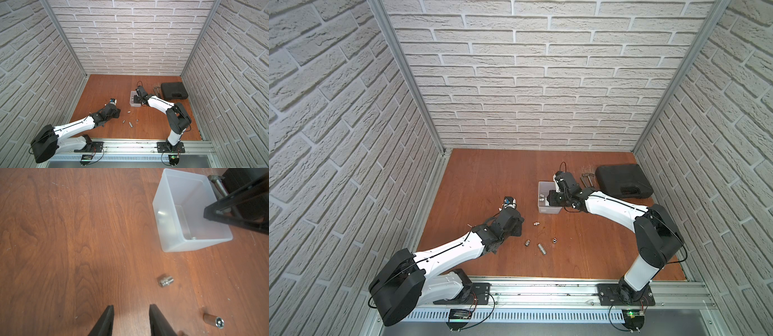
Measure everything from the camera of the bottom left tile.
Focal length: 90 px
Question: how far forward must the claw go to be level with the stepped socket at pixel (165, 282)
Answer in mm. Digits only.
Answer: 75

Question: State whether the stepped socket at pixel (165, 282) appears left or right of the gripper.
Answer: right

